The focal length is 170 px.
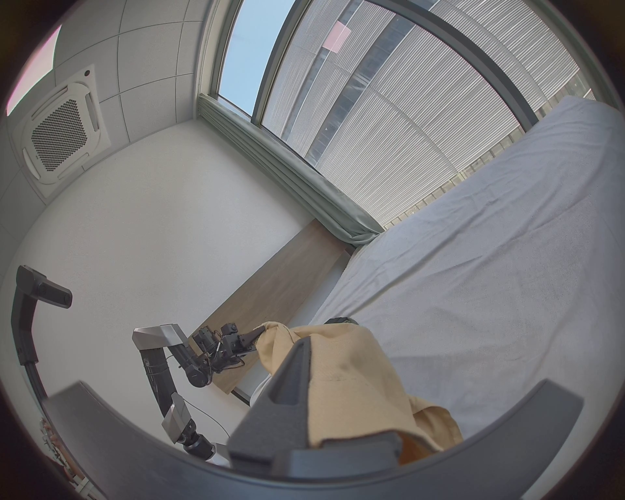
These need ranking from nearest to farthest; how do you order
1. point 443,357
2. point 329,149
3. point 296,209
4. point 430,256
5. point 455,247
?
point 443,357, point 455,247, point 430,256, point 329,149, point 296,209

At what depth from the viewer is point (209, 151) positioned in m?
1.440

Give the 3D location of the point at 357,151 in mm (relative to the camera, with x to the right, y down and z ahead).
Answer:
(339, -739, 1134)

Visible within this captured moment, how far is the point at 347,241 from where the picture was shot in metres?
1.448

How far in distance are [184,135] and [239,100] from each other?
0.742 metres

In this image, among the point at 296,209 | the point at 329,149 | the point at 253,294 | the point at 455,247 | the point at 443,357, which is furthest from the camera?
the point at 296,209

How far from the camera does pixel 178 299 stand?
0.862 meters

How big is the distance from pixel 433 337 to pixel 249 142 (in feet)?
6.125

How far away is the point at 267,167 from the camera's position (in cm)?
146.3

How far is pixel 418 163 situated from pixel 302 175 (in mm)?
887

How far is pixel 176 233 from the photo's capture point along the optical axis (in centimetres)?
101.7

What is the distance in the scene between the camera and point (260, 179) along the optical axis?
5.057 feet

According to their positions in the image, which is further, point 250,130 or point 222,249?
point 250,130

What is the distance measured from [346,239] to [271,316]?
0.864 meters

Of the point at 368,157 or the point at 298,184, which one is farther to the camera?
the point at 298,184

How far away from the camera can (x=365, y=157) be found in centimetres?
113.6

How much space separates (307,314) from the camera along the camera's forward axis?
3.778ft

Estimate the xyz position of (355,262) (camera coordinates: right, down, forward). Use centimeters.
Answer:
(33.1, 9.9, 126.8)

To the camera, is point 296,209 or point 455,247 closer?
point 455,247

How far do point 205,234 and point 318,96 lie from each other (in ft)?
4.412

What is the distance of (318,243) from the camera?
144.0 cm

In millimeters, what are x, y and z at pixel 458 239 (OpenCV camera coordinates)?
(520, -38, 485)

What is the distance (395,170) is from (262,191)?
114.2 centimetres
